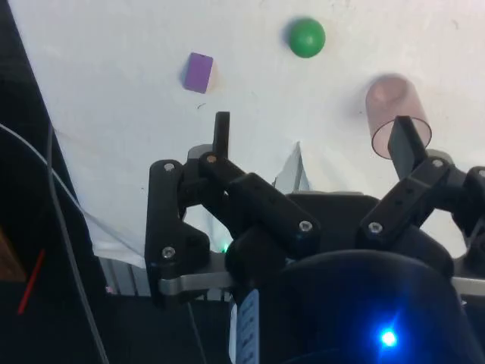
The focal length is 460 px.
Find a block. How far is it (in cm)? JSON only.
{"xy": [199, 68], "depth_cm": 59.0}
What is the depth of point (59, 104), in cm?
66.6
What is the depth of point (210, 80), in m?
0.62
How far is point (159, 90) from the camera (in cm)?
63.6
